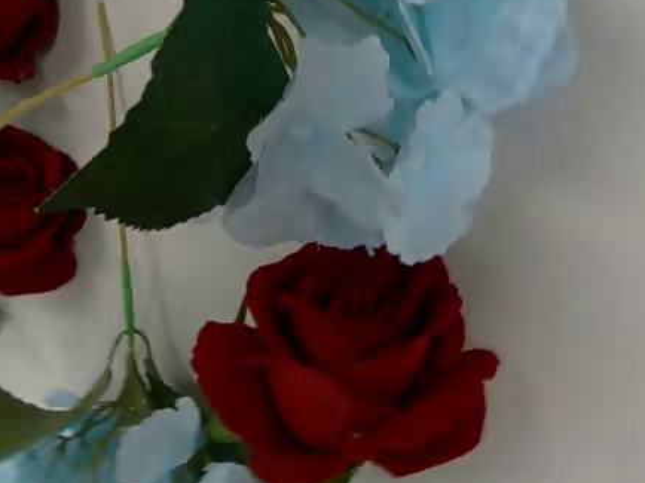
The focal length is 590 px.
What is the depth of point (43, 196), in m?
0.30
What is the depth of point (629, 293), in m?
0.18
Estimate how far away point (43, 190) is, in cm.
30.1
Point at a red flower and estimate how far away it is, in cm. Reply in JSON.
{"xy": [27, 251], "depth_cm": 29.8}
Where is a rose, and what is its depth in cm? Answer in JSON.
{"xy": [27, 11], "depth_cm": 28.7}
